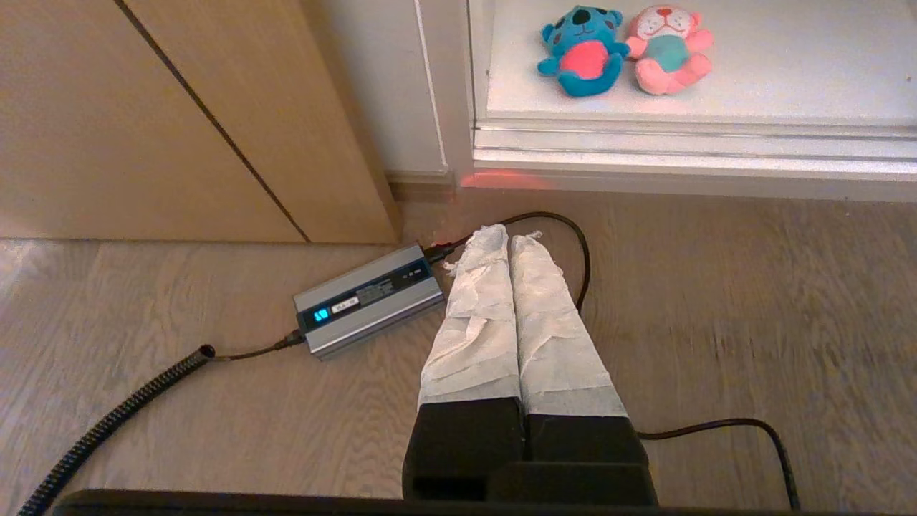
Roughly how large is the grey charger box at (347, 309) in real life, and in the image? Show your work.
True span ≈ 22.5 cm
Edge pixels: (301, 331), (431, 272)
Span in pixels = sqrt((431 - 301)^2 + (331 - 272)^2) = 143 px
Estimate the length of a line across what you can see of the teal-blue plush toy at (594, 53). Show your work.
True span ≈ 14.4 cm
Edge pixels: (547, 47), (626, 57)
Span in pixels = sqrt((626 - 547)^2 + (57 - 47)^2) = 80 px
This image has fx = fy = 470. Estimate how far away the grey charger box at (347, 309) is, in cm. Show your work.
Distance = focal length * true span / span in pixels = 470 * 22.5 / 143 = 74.0 cm
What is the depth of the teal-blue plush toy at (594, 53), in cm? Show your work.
Distance = focal length * true span / span in pixels = 470 * 14.4 / 80 = 84.6 cm
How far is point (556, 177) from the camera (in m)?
0.84
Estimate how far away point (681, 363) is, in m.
0.72
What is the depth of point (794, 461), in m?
0.65
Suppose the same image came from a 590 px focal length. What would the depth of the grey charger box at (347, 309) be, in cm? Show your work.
Distance = focal length * true span / span in pixels = 590 * 22.5 / 143 = 92.8 cm
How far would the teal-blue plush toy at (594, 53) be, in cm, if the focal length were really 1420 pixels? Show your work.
Distance = focal length * true span / span in pixels = 1420 * 14.4 / 80 = 255.6 cm
